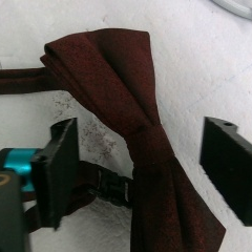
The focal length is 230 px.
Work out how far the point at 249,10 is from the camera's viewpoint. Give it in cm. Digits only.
13.5
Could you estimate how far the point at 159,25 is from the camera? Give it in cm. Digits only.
13.1
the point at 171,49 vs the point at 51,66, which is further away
point at 171,49
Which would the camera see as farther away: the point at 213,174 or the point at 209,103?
point at 209,103
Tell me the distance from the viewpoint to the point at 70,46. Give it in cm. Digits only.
9.3
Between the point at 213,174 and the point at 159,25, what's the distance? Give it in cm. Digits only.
8.8
